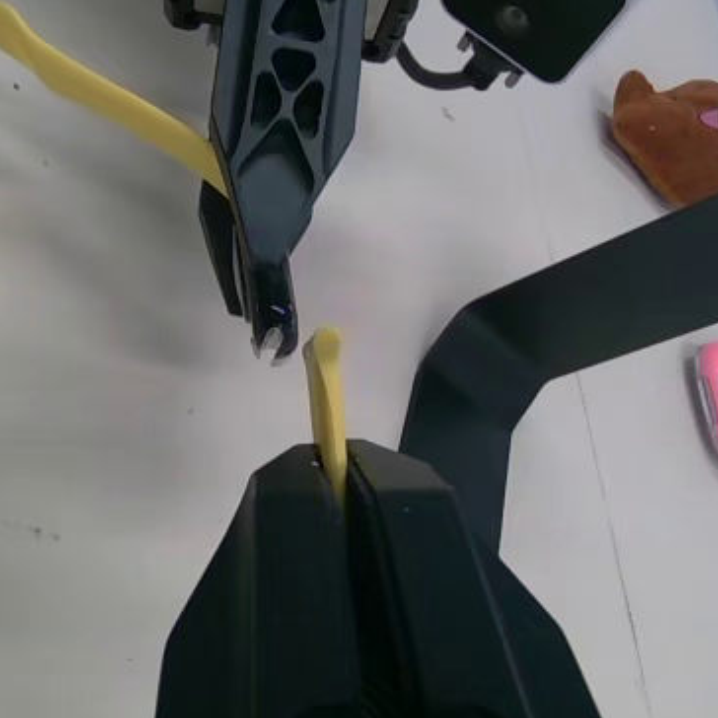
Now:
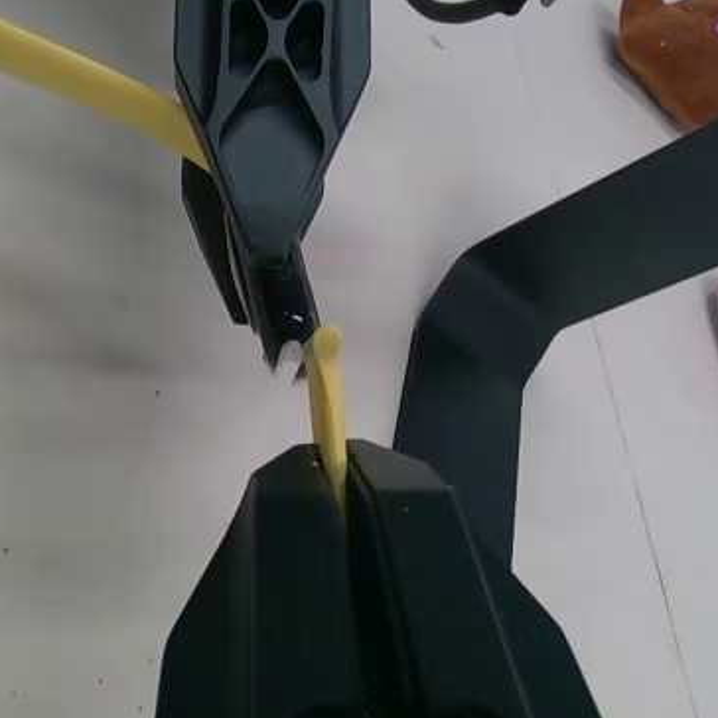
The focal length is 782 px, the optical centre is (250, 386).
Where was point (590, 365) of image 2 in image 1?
[574, 417]
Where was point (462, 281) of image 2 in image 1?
[461, 331]
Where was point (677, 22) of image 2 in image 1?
[666, 110]
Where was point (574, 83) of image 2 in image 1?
[570, 158]
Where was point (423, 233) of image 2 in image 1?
[427, 285]
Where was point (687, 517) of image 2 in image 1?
[657, 564]
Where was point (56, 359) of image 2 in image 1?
[105, 374]
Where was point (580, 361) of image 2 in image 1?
[565, 414]
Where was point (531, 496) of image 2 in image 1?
[515, 531]
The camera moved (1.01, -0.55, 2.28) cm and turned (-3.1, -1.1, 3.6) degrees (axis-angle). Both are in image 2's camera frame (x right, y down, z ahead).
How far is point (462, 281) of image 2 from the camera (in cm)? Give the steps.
In image 1: (461, 331)
Lens distortion: small
Corrected for the turn = (461, 331) rotated by (3.1, 1.1, -3.6) degrees = (473, 274)
Disparity in x = 473 - 462 = 11 px
Pixels from centre = 473 - 250 = 223 px
Depth = (focal length · move right - pixels from centre · move ahead) / disparity = (782 · 1.01 - 223 · 2.28) / 11 = (789.82 - 508.44) / 11 = 281.38 / 11 = 25.6 cm
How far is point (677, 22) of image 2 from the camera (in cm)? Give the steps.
In image 1: (666, 110)
Lens distortion: too large to triangulate
Estimated depth ≈ 40.9 cm
